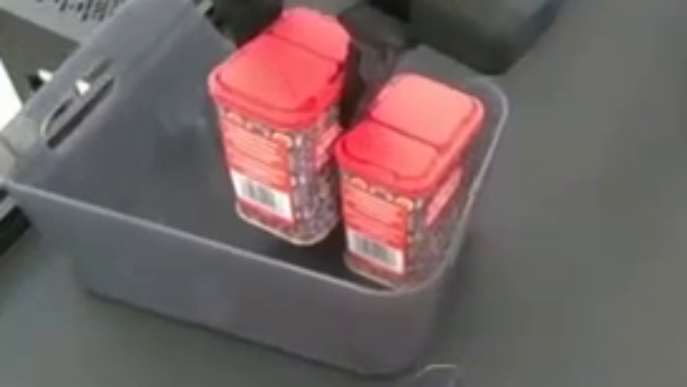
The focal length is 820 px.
[INFO] proximity winner pixel (393, 121) vs pixel (147, 31): pixel (393, 121)
[INFO] lens-to-grey bin seen at (142, 245) distance: 35.5 cm
[INFO] pixel (262, 104)/pixel (11, 350) closer to camera: pixel (262, 104)
[INFO] pixel (363, 81) depth from viewpoint: 34.1 cm
